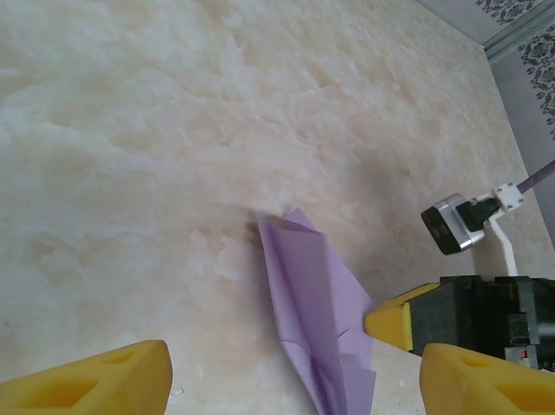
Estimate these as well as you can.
### Could you work out how far sideways the hand must move to line up with the paper @ x=320, y=302 in centimetres? Number only. Positive means right.
1.7

